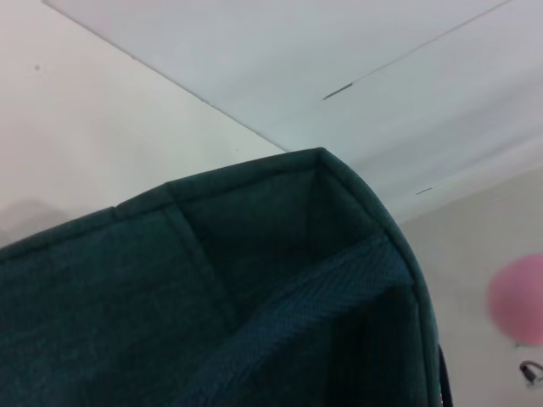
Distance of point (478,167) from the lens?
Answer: Roughly 48.2 inches.
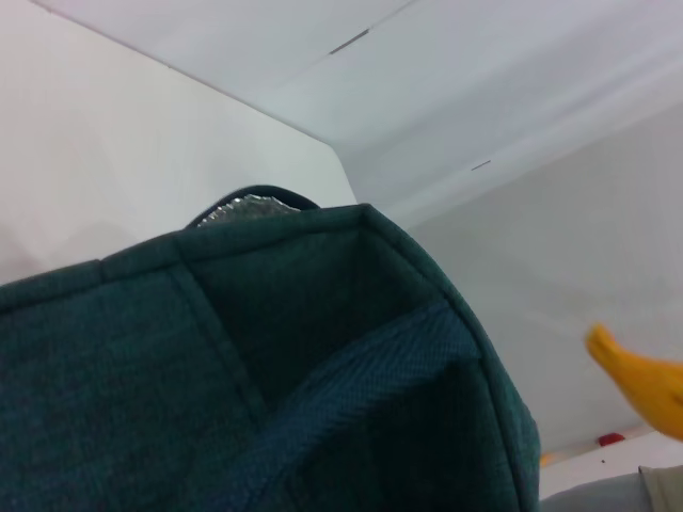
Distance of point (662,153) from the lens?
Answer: Roughly 55.3 inches.
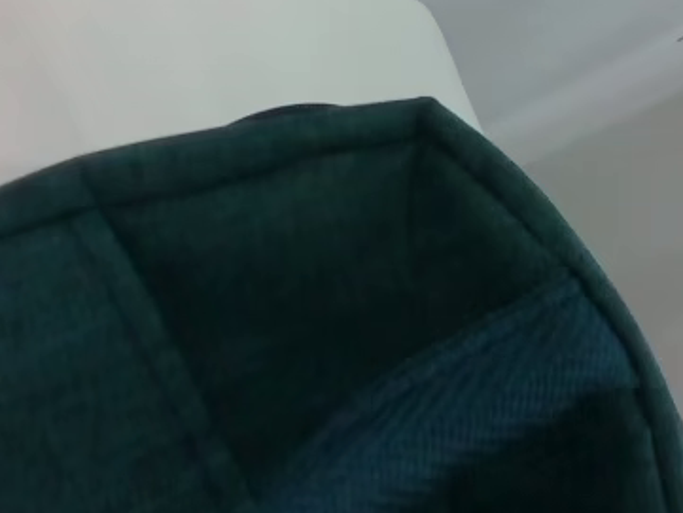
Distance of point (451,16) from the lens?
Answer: Roughly 35.8 inches.
